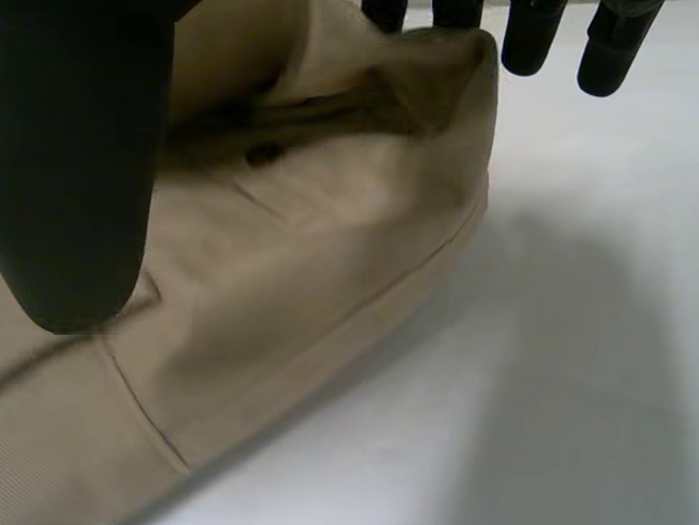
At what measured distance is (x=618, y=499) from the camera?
0.731ft

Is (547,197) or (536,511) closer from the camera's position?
(536,511)

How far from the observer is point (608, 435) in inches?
9.48

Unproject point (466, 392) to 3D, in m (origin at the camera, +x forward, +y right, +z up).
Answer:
(0.269, 0.061, -0.068)

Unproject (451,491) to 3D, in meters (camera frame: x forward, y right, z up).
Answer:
(0.237, 0.047, -0.105)

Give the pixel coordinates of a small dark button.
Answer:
[263,154]

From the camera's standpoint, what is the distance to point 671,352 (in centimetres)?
26.3

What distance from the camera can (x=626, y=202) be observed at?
340mm

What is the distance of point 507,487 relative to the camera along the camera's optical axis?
9.21 inches

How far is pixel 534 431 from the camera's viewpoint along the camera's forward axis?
0.249 metres

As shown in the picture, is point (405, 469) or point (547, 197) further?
point (547, 197)

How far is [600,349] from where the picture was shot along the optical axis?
27.2 centimetres

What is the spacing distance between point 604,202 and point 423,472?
220 mm

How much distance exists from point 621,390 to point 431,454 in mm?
101

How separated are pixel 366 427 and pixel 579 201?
213mm

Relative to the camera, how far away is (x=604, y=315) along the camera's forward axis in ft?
0.934

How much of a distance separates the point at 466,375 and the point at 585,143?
223mm
